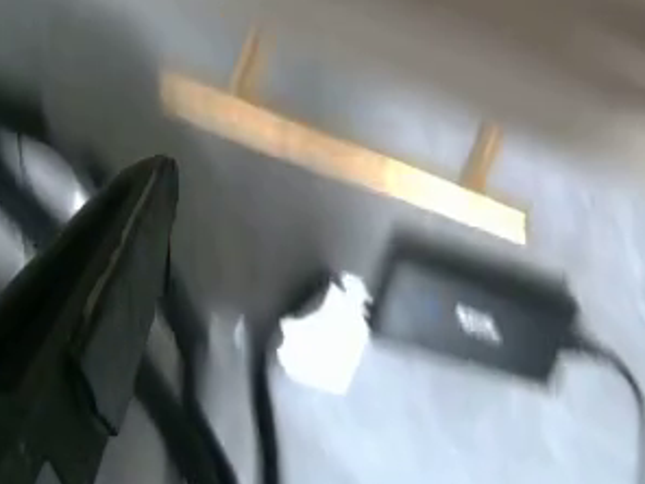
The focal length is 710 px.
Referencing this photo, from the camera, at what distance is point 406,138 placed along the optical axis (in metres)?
0.644

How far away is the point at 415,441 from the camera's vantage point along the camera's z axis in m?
0.764

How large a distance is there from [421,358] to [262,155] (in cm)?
26.3

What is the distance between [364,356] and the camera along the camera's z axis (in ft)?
2.415

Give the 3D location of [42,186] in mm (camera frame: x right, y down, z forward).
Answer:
(-163, -33, 435)

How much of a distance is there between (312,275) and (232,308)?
0.086 metres

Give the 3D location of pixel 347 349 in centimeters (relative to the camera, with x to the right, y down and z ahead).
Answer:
(2.7, 10.9, 73.4)

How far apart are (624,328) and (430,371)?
212 mm

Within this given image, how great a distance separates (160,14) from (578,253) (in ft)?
1.539

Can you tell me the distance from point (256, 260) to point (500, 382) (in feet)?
0.938

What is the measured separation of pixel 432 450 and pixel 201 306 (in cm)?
28.8

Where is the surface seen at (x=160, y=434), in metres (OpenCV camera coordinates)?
(-0.113, 0.135, 0.525)

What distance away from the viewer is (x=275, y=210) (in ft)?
2.292

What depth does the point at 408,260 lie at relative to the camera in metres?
0.698

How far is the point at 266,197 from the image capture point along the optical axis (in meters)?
0.695

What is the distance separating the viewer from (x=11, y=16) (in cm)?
65.3

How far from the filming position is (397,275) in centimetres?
69.8

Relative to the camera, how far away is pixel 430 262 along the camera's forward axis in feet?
2.303
